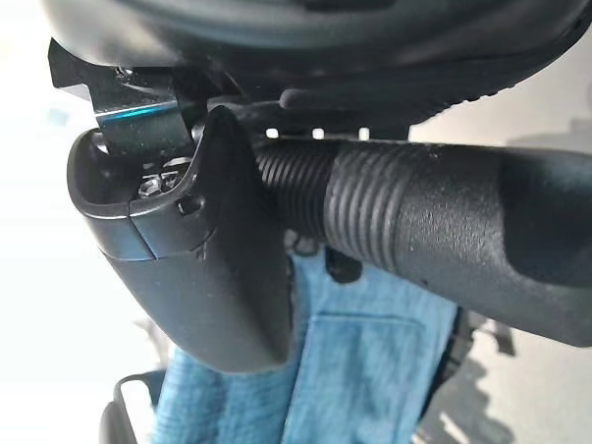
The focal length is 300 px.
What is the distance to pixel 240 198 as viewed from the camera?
62 mm

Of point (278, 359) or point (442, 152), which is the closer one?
point (442, 152)

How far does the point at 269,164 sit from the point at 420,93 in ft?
0.12

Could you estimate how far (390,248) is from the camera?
0.06 meters

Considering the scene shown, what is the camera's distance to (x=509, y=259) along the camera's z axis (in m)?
0.05

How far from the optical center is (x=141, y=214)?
2.07 inches

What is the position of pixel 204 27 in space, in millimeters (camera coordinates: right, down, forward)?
(-14, -29, 45)

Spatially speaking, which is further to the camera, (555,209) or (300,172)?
(300,172)

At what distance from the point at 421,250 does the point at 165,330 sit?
6.4cm

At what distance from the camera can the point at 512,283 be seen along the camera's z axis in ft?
0.15

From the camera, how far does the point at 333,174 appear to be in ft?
0.21

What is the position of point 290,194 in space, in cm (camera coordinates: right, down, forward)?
(-0.1, -0.6, 6.8)

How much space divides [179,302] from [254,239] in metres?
0.02

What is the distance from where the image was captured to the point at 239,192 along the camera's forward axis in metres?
0.06

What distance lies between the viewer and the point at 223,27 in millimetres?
45

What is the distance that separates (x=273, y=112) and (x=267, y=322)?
5.1cm

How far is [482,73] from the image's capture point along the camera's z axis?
5.2cm

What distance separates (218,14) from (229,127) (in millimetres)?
19

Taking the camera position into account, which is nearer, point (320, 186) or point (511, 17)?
point (511, 17)

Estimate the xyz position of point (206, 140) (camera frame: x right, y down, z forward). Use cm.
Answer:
(-1.7, -1.5, 5.6)

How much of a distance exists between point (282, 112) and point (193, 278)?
42mm
